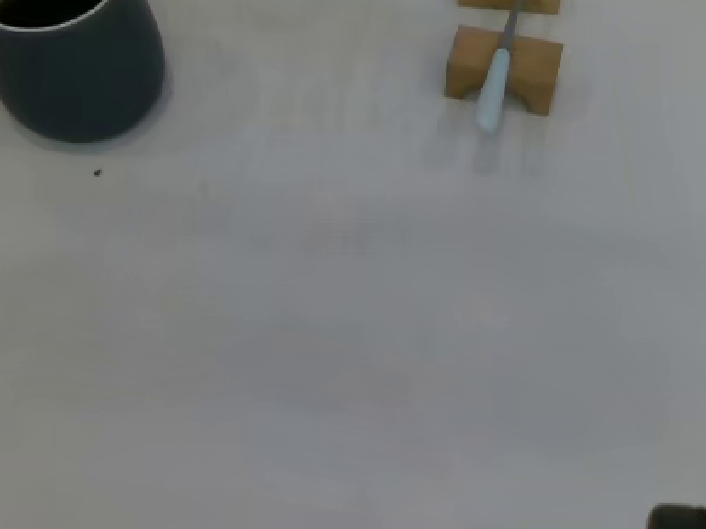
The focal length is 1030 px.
What's the depth of the blue spoon at 502,50 in this frame? Answer: I'd say 561mm.
Give me the depth of the spot at 672,354. Answer: Its depth is about 509mm.
What's the distance to the cup at 62,39 from the camera position? Answer: Approximately 510mm.
Estimate the camera's range to the spot at 359,291. Answer: It's about 527mm away.
Please give distance of the cup at 62,39 from the spot at 672,354. Answer: They're about 336mm apart.
Say which is nearer to the lens: the spot at 507,21 or the spot at 113,327. Answer: Closer: the spot at 113,327
